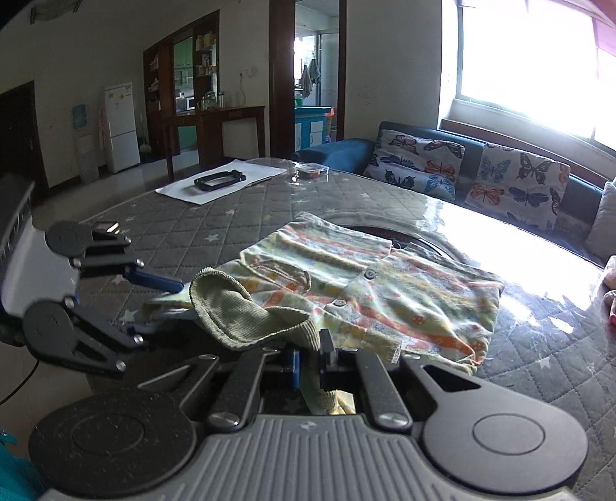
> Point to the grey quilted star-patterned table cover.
[216, 231]
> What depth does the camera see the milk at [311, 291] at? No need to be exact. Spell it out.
not found
